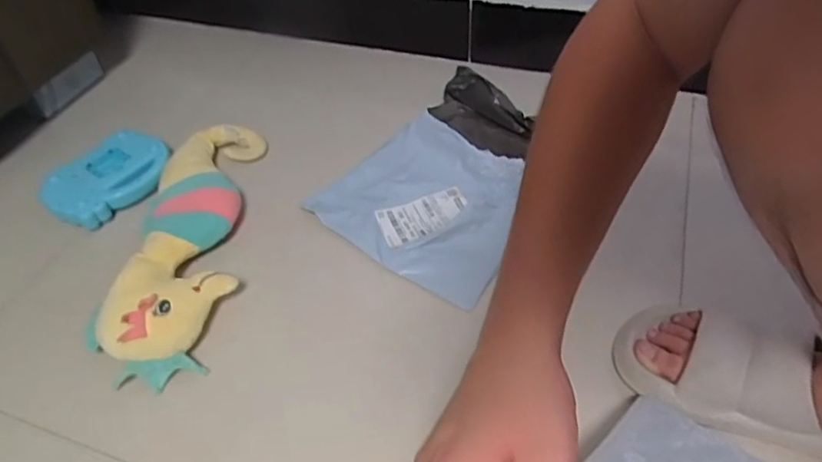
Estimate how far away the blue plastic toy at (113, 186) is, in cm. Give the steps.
Edges: (53, 214), (165, 142)
Physical span ~ 19.3 cm
Apparent span = sqrt((165 - 53)**2 + (214 - 142)**2) = 133 px
Focal length ~ 570 px
Distance = focal length * physical span / apparent span = 570 * 19.3 / 133 = 82.7 cm
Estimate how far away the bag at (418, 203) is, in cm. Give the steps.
Edges: (500, 89), (378, 263)
Physical span ~ 30.5 cm
Apparent span = sqrt((500 - 378)**2 + (263 - 89)**2) = 213 px
Distance = focal length * physical span / apparent span = 570 * 30.5 / 213 = 81.6 cm
